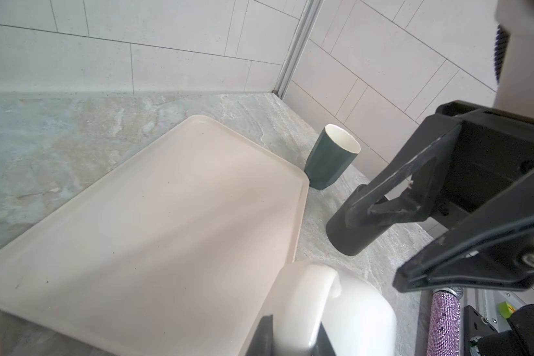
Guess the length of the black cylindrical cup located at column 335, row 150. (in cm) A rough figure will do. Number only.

12

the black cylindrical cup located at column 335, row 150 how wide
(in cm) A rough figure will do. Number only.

7

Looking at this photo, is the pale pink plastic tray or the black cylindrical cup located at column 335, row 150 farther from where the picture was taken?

black cylindrical cup

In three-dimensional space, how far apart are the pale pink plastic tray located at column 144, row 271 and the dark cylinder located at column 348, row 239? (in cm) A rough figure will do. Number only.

29

